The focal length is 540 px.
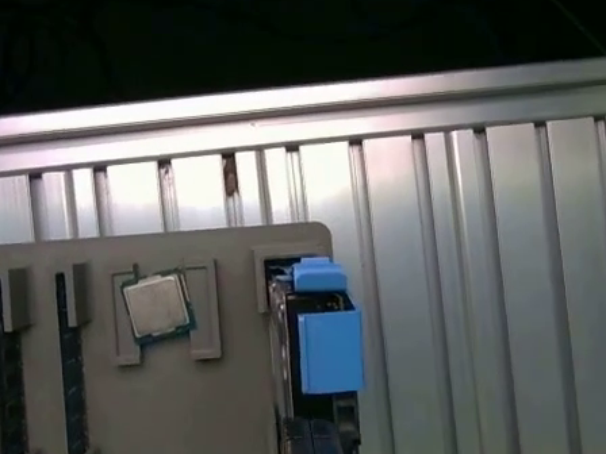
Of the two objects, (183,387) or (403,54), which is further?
(403,54)

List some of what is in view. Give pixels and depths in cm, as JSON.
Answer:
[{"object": "grey fixture tray", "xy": [188, 433], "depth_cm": 31.8}, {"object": "processor chip", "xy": [157, 304], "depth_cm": 30.6}, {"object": "ribbed table", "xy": [498, 311], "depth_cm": 34.1}, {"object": "disk", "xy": [329, 342], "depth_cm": 17.3}]

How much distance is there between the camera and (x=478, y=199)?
13.49 inches

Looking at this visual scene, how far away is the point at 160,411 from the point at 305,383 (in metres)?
0.18

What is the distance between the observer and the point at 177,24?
1.09 metres

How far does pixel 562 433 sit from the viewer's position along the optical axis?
0.34 metres

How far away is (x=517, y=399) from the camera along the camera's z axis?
34.0 centimetres

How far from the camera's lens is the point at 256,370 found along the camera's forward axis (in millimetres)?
322

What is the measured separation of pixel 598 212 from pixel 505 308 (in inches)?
3.41

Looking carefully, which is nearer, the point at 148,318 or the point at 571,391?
the point at 148,318

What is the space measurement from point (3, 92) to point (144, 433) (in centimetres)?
98.7

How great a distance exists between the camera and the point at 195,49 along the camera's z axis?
3.562 feet

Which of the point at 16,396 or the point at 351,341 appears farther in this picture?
the point at 16,396

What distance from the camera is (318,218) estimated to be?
33.5 centimetres

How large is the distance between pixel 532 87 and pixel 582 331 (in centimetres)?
15.9

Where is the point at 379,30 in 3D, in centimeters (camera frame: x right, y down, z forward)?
(15.5, -40.0, 109.8)

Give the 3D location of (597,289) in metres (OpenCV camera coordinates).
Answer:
(0.187, 0.040, 0.346)

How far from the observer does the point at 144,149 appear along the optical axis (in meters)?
0.33
